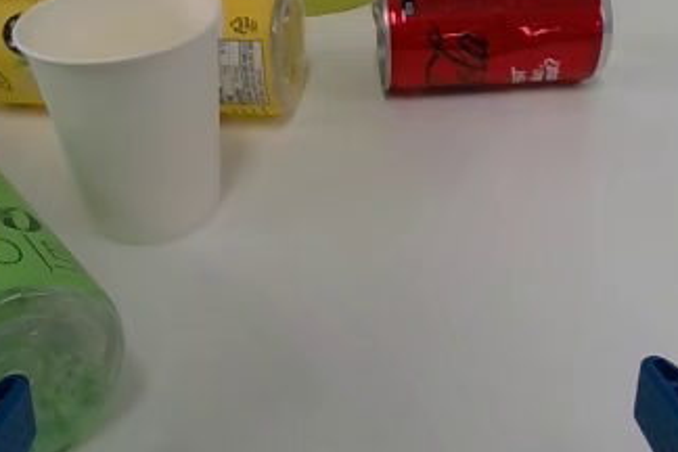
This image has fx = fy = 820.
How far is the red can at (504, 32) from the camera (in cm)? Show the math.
Actual span: about 10.7 cm
Opposite edges: (376, 41), (610, 25)
Span in pixels = sqrt((610 - 376)^2 + (41 - 25)^2) = 235 px
Depth = focal length * actual span / span in pixels = 820 * 10.7 / 235 = 37.3 cm
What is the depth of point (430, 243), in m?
0.304
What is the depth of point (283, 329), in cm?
26.9
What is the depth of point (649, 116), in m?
0.375
